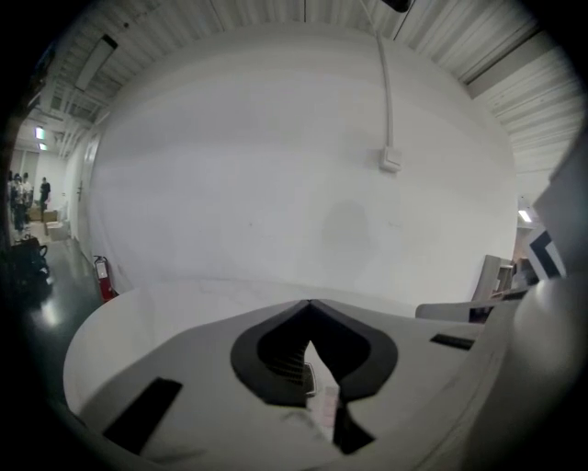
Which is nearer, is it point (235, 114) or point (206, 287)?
point (206, 287)

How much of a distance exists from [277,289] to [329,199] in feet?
1.266

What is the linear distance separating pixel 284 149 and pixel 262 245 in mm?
374

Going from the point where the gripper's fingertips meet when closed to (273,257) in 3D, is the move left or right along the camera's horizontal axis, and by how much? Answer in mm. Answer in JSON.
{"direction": "left", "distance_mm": 106}

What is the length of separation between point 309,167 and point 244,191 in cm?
25.8

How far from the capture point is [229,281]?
464mm

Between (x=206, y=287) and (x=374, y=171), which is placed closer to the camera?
(x=206, y=287)

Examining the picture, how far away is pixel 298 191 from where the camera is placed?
0.494m

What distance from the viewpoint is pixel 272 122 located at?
463mm

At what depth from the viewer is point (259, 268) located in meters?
0.520

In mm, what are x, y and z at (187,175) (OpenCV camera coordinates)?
(-484, -250, 483)

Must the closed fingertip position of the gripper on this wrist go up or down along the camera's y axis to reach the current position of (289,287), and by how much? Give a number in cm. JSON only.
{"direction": "down", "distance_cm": 16.3}

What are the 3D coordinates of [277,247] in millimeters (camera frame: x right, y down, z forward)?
(-79, 58, 516)

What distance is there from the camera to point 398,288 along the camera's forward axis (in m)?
0.512

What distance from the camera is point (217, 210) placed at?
49.9cm

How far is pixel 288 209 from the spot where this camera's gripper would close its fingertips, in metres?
0.418

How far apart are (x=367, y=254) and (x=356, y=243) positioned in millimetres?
67

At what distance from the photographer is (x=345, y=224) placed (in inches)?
19.84

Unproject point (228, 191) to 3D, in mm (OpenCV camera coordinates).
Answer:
(-275, -159, 493)

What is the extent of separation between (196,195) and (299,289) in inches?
22.54

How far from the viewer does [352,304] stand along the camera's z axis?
1.490ft

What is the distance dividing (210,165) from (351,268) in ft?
2.334

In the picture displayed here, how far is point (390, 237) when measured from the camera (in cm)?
50.1

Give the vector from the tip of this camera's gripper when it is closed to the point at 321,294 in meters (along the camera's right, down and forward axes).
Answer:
(0.076, 0.183, 0.383)
